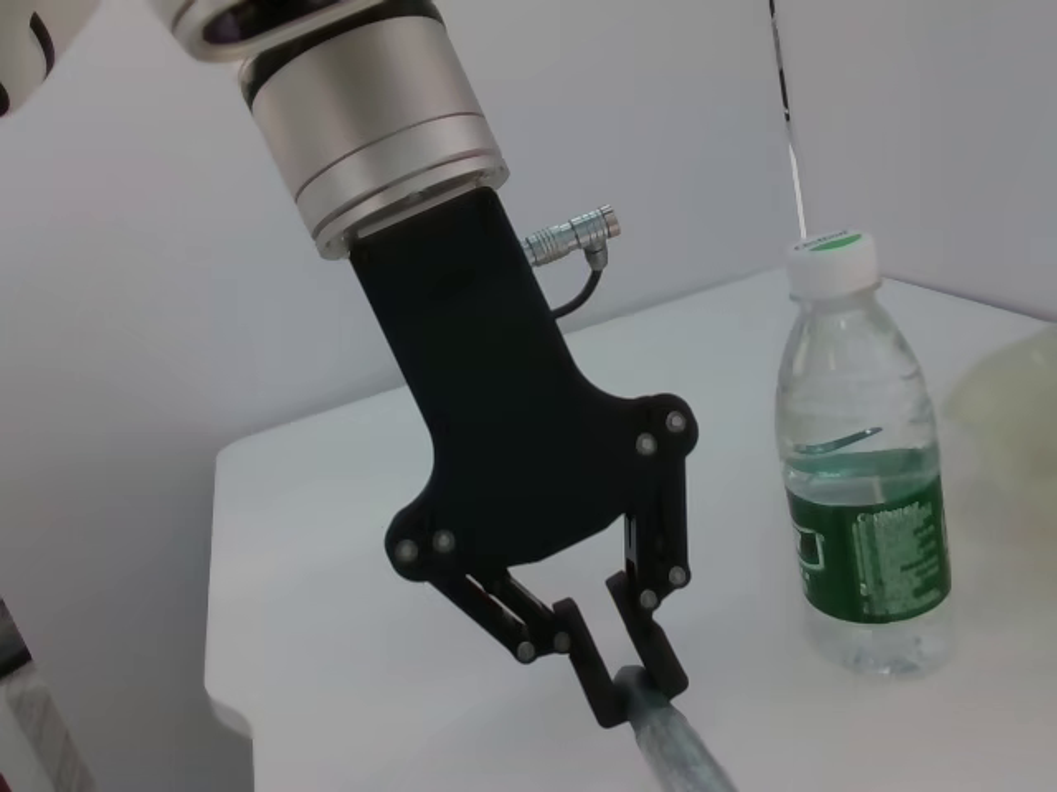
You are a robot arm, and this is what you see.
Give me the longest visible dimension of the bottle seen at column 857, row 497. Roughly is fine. Around 180 mm
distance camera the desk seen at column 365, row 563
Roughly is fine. Around 610 mm
